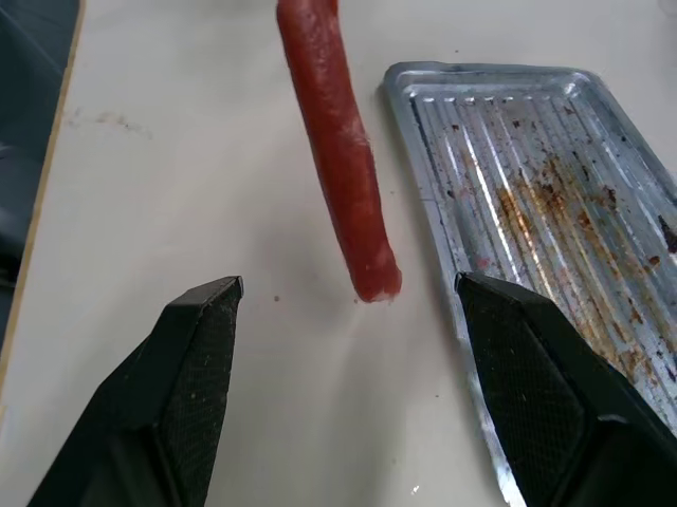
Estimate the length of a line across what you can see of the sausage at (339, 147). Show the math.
Actual size ≈ 1.5 cm
Edges: (314, 154), (368, 141)
Size in pixels = √((368 - 314)² + (154 - 141)²) = 56 px
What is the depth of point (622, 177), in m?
0.22
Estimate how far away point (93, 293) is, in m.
0.17
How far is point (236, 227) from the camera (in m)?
0.19
